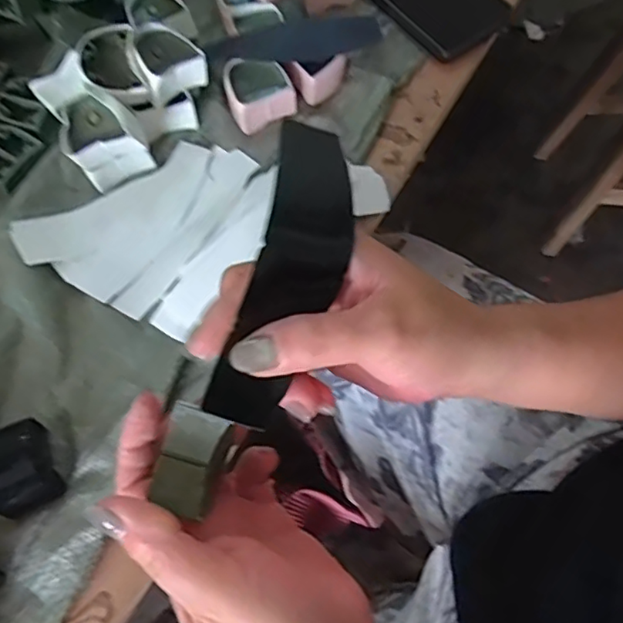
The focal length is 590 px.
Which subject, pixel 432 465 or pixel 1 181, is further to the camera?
pixel 432 465

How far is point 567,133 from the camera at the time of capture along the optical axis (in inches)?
49.21

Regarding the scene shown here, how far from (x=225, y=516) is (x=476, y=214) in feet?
3.281

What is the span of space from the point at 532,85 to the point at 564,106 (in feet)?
0.265

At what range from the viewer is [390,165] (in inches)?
17.01

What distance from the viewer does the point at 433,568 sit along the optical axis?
467mm

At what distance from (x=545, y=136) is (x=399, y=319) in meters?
1.174

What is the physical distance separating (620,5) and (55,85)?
4.675ft

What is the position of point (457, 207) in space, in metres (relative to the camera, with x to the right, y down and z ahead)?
(0.284, -0.203, 1.148)

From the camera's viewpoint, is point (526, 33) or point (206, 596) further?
point (526, 33)

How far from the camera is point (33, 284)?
1.267ft

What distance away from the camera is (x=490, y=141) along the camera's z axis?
122.9cm

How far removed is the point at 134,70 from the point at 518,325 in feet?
0.988

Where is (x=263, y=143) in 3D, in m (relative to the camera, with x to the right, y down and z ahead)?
(-0.036, -0.125, 0.441)

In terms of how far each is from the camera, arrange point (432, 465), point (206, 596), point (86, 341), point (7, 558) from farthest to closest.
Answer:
point (432, 465) → point (86, 341) → point (7, 558) → point (206, 596)

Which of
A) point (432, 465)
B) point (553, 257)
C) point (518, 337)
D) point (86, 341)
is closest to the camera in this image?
point (518, 337)

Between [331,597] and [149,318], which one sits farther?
[149,318]

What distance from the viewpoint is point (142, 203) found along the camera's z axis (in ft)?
1.403

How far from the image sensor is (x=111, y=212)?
16.63 inches

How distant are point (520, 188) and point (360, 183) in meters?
0.923

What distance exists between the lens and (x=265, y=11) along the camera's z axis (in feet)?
1.489

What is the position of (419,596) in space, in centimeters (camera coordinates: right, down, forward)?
(8.5, 22.2, 46.2)

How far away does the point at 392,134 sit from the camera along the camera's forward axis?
445 mm
